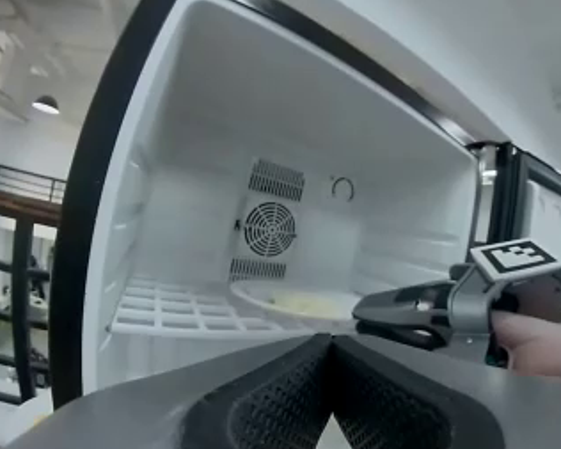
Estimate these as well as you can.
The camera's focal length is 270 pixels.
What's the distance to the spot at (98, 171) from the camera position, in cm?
13.7 cm
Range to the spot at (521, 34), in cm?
175.5 cm
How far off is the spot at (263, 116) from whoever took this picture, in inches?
12.1 in
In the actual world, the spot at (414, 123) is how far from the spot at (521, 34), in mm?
3396 mm
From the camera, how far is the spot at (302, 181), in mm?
424 mm
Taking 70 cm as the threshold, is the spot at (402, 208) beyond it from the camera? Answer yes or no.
no
